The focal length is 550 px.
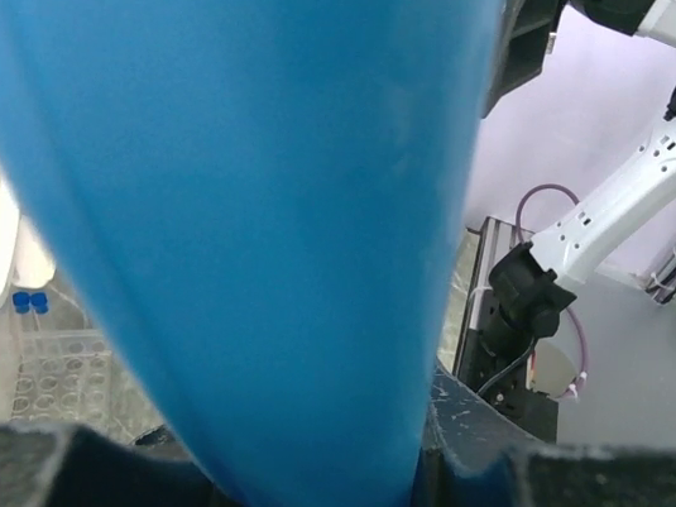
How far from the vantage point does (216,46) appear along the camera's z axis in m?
0.044

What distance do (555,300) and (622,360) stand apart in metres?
0.231

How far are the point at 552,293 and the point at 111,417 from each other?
0.453 metres

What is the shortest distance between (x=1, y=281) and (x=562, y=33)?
2.259 ft

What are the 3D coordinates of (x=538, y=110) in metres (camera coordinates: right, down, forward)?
(0.293, -0.208, 0.778)

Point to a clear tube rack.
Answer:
(71, 377)

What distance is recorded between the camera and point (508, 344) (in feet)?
2.059

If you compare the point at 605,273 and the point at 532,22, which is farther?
the point at 605,273

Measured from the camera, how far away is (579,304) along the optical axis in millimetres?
782

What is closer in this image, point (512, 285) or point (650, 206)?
point (650, 206)

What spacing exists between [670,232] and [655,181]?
13.65 inches

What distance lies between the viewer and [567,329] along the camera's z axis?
28.92 inches

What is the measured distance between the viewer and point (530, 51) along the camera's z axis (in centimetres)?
24.2

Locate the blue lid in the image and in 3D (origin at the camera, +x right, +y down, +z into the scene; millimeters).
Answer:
[254, 194], at (-7, -5, 50)

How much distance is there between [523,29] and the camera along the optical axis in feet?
0.760

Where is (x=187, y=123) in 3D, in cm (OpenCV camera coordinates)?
(-1.2, -1.1, 4.7)

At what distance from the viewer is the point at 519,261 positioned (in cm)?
58.8

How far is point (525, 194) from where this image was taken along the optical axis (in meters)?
0.865
